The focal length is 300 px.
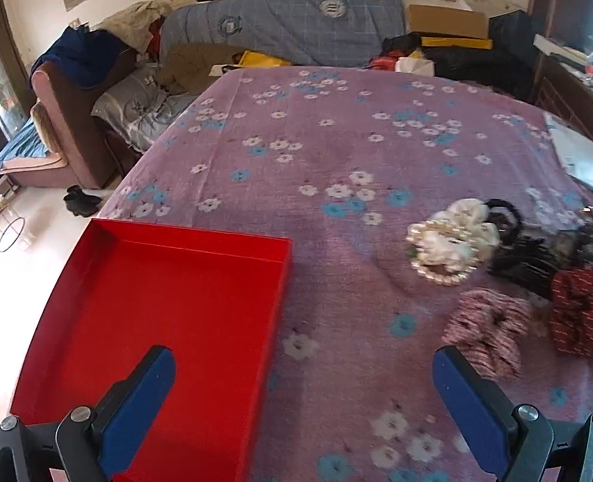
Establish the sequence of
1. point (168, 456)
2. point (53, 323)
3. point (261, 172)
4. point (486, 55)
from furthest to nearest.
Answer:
point (486, 55)
point (261, 172)
point (53, 323)
point (168, 456)

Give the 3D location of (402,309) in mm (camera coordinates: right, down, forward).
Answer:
(92, 58, 247)

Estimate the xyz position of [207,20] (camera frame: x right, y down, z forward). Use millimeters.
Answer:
(-518, -1282, 1366)

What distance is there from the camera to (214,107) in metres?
0.501

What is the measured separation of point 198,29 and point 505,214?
1.833 metres

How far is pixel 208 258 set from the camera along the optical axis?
28.7cm

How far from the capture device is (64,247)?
139.5 cm

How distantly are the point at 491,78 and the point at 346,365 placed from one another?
134.0 centimetres

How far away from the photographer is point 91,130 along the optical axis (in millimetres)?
1374

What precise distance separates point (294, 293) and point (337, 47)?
4.823 feet

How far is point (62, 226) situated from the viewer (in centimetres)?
151.0

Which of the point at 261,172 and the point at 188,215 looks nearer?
the point at 188,215

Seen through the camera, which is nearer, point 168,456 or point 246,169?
point 168,456

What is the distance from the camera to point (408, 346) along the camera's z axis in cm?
22.7

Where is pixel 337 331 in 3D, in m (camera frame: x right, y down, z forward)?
(0.033, 0.074, 0.241)

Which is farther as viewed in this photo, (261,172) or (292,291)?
(261,172)

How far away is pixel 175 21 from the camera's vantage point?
140.7 cm

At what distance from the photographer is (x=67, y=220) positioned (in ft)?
5.046

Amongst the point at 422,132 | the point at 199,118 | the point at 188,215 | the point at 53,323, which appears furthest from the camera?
the point at 199,118

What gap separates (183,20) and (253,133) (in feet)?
5.423

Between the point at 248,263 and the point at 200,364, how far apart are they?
0.102 m

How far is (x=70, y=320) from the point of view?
24.4 cm

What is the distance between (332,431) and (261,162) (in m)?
0.321
